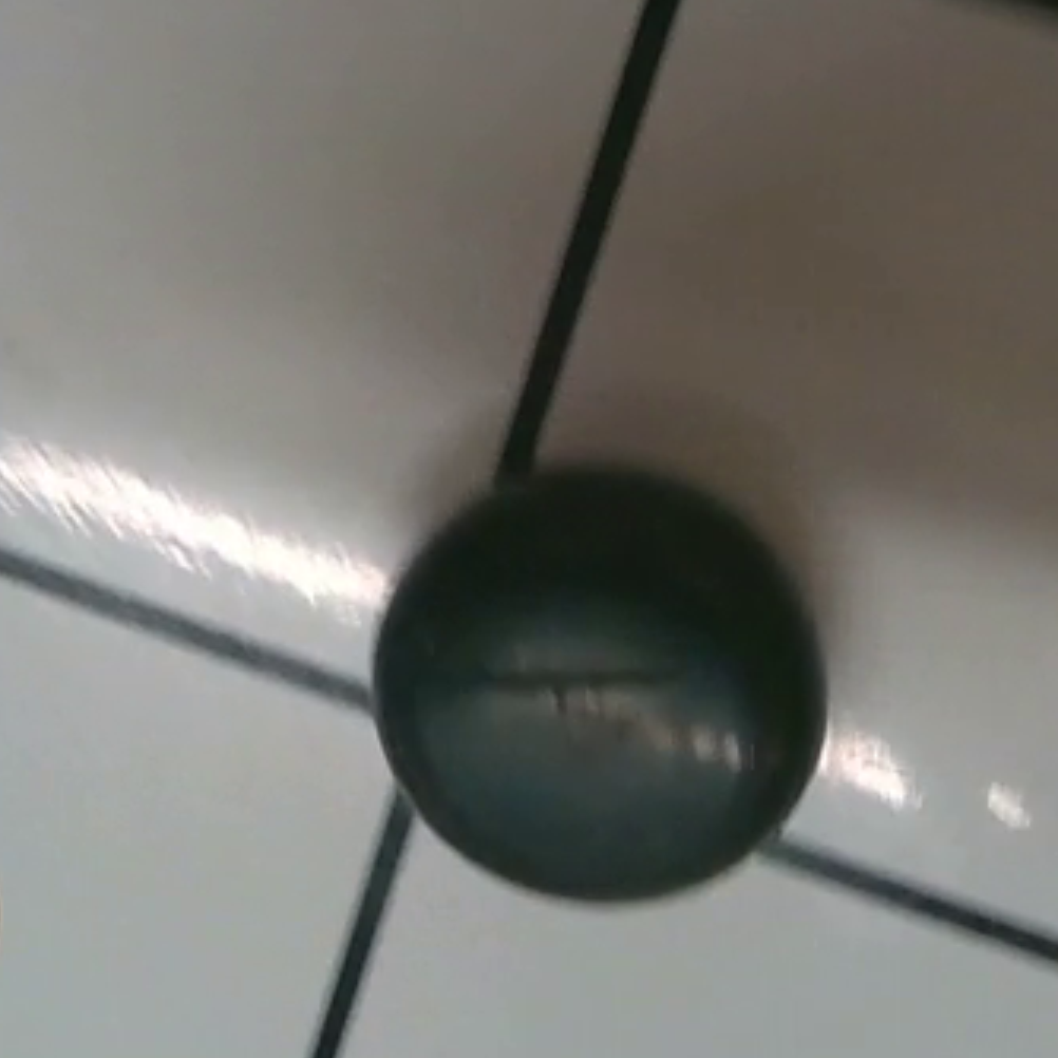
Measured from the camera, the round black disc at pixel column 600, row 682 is 13.1 cm away.
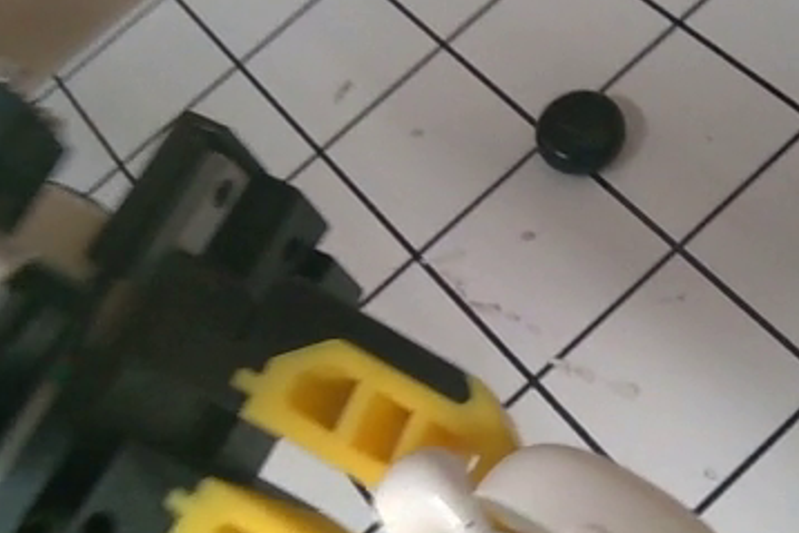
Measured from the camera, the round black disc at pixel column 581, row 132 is 47.0 cm away.
